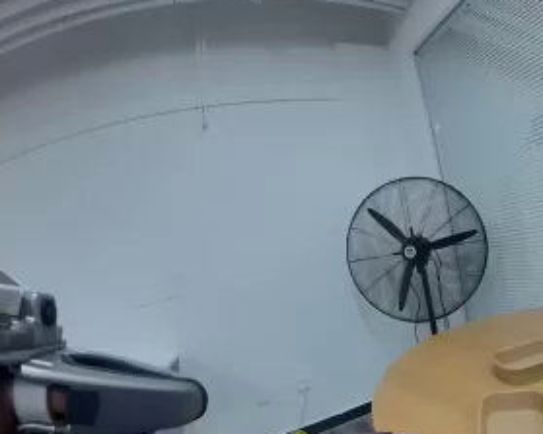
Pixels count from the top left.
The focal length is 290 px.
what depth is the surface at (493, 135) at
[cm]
120.1 cm
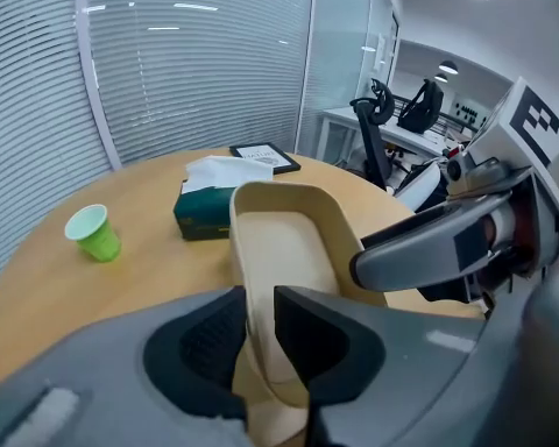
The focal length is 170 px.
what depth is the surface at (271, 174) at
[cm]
28.2 cm
